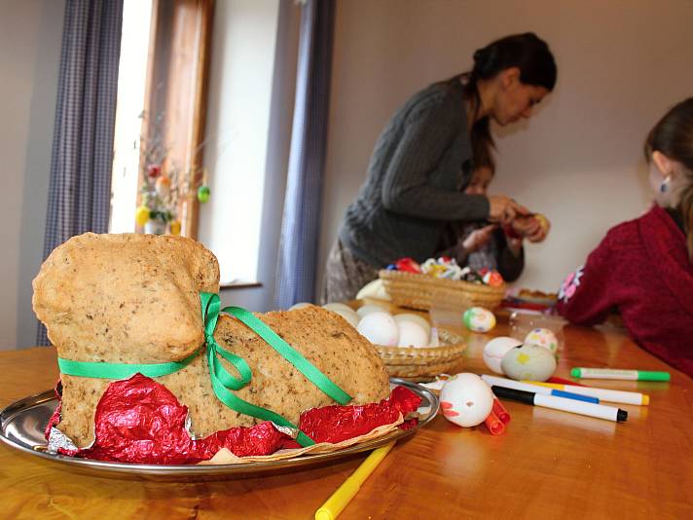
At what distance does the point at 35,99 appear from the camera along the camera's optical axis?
7.11 feet

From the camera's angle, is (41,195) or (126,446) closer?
(126,446)

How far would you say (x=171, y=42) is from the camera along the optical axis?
124 inches

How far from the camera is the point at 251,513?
38 cm

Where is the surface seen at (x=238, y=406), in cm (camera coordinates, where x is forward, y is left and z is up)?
(42, 7, -10)

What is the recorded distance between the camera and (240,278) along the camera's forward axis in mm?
3721

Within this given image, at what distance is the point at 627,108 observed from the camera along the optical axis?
12.2 feet

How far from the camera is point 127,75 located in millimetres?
2912

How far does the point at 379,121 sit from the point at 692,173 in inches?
109

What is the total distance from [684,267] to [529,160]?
8.26 feet

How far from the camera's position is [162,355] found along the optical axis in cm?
39

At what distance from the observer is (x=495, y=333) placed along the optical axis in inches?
51.2

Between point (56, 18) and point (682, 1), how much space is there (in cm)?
329

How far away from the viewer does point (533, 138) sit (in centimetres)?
388

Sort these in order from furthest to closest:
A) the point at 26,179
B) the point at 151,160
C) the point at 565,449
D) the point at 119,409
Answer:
the point at 151,160 > the point at 26,179 > the point at 565,449 > the point at 119,409

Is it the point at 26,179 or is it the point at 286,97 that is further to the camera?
the point at 286,97

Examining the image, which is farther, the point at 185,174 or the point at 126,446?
the point at 185,174

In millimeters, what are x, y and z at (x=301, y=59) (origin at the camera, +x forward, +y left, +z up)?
(3762, 268, 1182)

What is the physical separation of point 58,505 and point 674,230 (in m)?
1.48

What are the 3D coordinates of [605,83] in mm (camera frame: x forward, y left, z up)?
(3734, -1516, 1033)

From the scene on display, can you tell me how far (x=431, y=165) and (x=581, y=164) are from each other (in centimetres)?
225

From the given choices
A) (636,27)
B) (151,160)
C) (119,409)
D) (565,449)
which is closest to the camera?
(119,409)

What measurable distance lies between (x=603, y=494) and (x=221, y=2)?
11.3 ft
